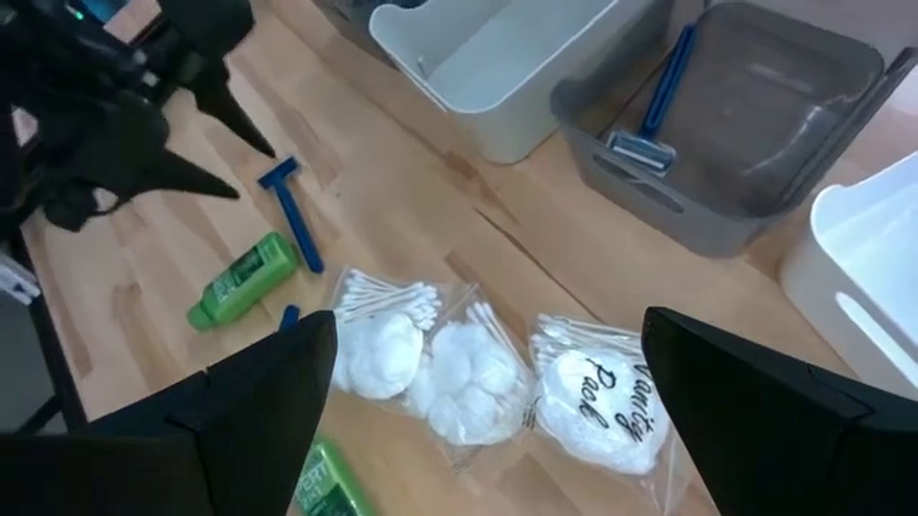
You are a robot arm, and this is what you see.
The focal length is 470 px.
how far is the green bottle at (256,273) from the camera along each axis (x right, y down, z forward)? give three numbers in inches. (-6.1, 0.5, 14.3)
